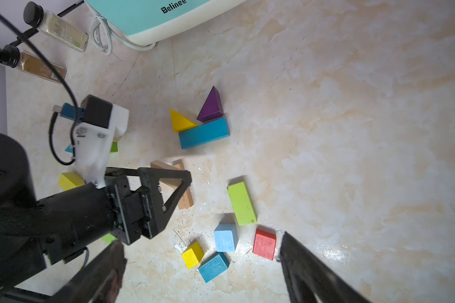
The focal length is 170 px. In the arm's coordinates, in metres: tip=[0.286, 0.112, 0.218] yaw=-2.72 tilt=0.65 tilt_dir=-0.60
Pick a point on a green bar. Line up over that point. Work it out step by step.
Green bar: pixel (237, 190)
Spot straight below the gripper: (251, 193)
Error right in the image ~ -0.021 m
Error up in the image ~ 0.005 m
Image right, in the arm's axes = (cos(yaw), sin(yaw)) = (cos(-2.72), sin(-2.72)) = (-0.912, -0.409)
Image up, in the arm's axes = (-sin(yaw), cos(yaw)) = (0.409, -0.912)
Move = error right * image right + error up * image up = -0.021 * (-0.912, -0.409) + 0.005 * (0.409, -0.912) = (0.021, 0.004) m
Target = tip + move = (0.286, 0.112) + (0.021, 0.004) = (0.307, 0.116) m
Length of the move = sqrt(0.021**2 + 0.004**2) = 0.021 m
Lined up to begin with (within 0.02 m)? 0.021 >= 0.02, so no
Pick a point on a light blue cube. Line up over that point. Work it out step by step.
Light blue cube: pixel (225, 232)
Spot straight below the gripper: (251, 193)
Error right in the image ~ -0.038 m
Error up in the image ~ -0.054 m
Image right, in the arm's axes = (cos(yaw), sin(yaw)) = (cos(-2.72), sin(-2.72)) = (-0.912, -0.409)
Image up, in the arm's axes = (-sin(yaw), cos(yaw)) = (0.409, -0.912)
Move = error right * image right + error up * image up = -0.038 * (-0.912, -0.409) + (-0.054) * (0.409, -0.912) = (0.013, 0.065) m
Target = tip + move = (0.286, 0.112) + (0.013, 0.065) = (0.299, 0.177) m
Length of the move = sqrt(0.013**2 + 0.065**2) = 0.066 m
Lined up to begin with (within 0.02 m)? 0.066 >= 0.02, so no
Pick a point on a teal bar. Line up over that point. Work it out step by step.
Teal bar: pixel (214, 130)
Spot straight below the gripper: (251, 193)
Error right in the image ~ -0.057 m
Error up in the image ~ 0.099 m
Image right, in the arm's axes = (cos(yaw), sin(yaw)) = (cos(-2.72), sin(-2.72)) = (-0.912, -0.409)
Image up, in the arm's axes = (-sin(yaw), cos(yaw)) = (0.409, -0.912)
Move = error right * image right + error up * image up = -0.057 * (-0.912, -0.409) + 0.099 * (0.409, -0.912) = (0.092, -0.067) m
Target = tip + move = (0.286, 0.112) + (0.092, -0.067) = (0.378, 0.045) m
Length of the move = sqrt(0.092**2 + (-0.067)**2) = 0.114 m
Lined up to begin with (within 0.02 m)? 0.114 >= 0.02, so no
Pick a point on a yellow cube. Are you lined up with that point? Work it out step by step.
Yellow cube: pixel (192, 256)
Spot straight below the gripper: (251, 193)
Error right in the image ~ -0.096 m
Error up in the image ~ -0.100 m
Image right, in the arm's axes = (cos(yaw), sin(yaw)) = (cos(-2.72), sin(-2.72)) = (-0.912, -0.409)
Image up, in the arm's axes = (-sin(yaw), cos(yaw)) = (0.409, -0.912)
Move = error right * image right + error up * image up = -0.096 * (-0.912, -0.409) + (-0.100) * (0.409, -0.912) = (0.047, 0.130) m
Target = tip + move = (0.286, 0.112) + (0.047, 0.130) = (0.333, 0.242) m
Length of the move = sqrt(0.047**2 + 0.130**2) = 0.138 m
Lined up (within 0.02 m)? 0.138 >= 0.02, so no
